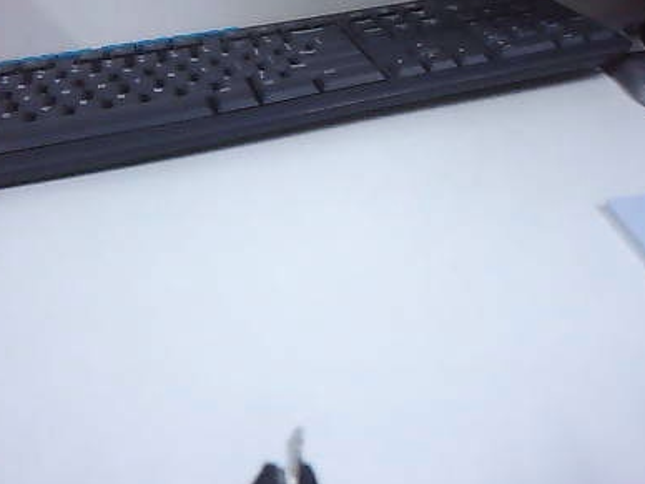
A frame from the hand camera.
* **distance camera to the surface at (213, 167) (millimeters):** 381
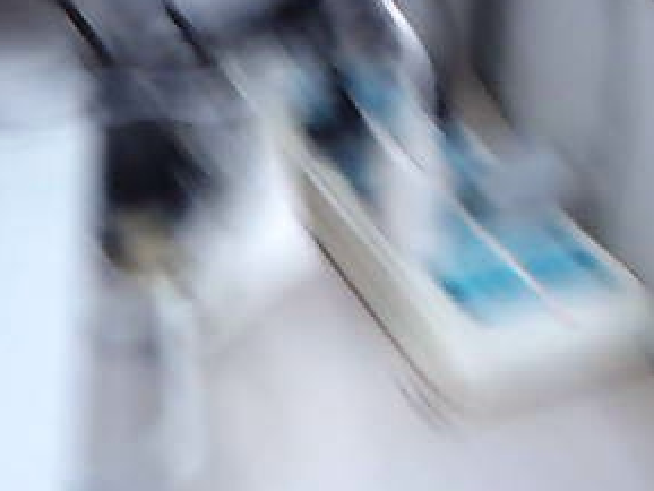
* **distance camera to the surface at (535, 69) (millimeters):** 578
